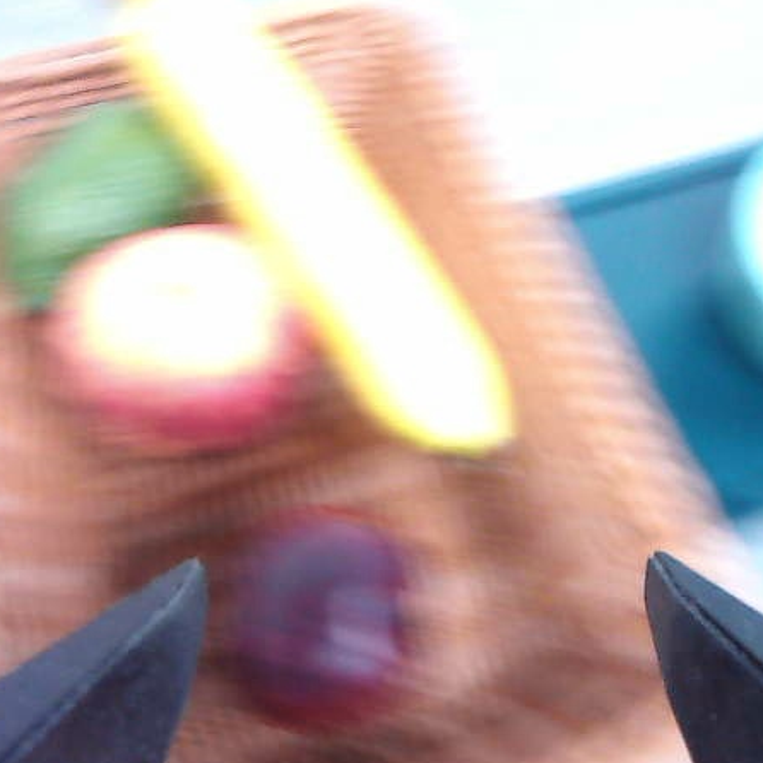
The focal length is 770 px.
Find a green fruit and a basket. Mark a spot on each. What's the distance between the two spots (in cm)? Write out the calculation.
Green fruit: at (113, 178), depth ≈ 26.4 cm
Basket: at (41, 524), depth ≈ 24.4 cm
Difference in the image plane ≈ 11.4 cm
Depth difference = 26.4 − 24.4 = 2.0 cm
Straight-line distance = √(difference in the image plane² + depth difference²) = √(11.4² + 2.0²) = 11.6 cm
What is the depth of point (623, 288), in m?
0.34
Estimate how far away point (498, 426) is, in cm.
26.8
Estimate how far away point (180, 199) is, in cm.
27.6
